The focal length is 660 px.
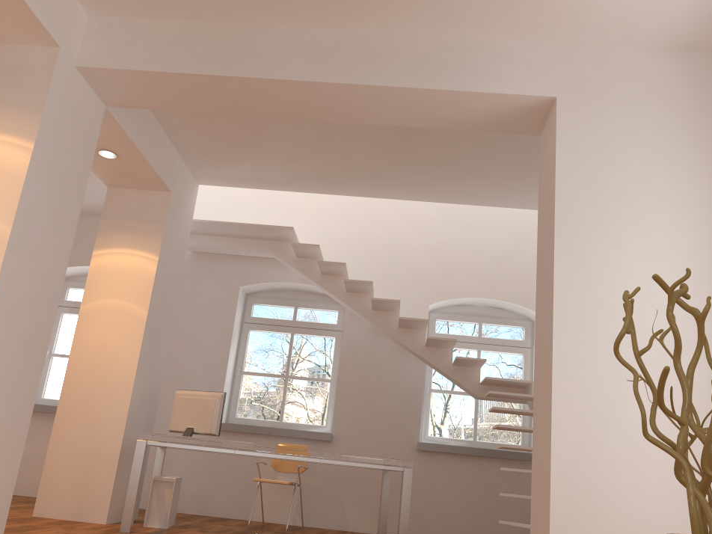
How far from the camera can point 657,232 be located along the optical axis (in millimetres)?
3877

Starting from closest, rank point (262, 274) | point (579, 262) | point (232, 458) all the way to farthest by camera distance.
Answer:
point (579, 262)
point (232, 458)
point (262, 274)

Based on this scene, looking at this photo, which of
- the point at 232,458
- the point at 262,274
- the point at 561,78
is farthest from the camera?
the point at 262,274

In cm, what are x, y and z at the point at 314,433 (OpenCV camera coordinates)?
(-46, 186, 740)

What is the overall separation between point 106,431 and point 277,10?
12.3 ft

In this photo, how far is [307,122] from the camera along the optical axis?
18.5 ft

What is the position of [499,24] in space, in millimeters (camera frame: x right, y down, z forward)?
(909, -1531, 4188)

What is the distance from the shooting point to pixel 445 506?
7.17 metres

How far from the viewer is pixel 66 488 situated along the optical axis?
5579 millimetres

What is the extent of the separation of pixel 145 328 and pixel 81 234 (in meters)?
3.01

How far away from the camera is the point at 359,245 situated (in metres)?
8.14

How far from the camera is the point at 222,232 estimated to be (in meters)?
7.41

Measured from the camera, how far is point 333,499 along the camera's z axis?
23.8 feet

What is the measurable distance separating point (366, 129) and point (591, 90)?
201 centimetres

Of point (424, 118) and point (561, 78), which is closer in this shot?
point (561, 78)

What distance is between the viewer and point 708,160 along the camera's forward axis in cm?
400

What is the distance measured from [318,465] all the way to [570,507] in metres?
4.32

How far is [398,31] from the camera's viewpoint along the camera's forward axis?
4364 millimetres

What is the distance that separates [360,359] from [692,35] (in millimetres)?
4848

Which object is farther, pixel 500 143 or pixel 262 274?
pixel 262 274

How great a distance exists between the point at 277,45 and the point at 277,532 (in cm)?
437

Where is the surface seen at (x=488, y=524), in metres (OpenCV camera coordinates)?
(1.42, 2.78, 7.10)

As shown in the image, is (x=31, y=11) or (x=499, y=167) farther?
(x=499, y=167)
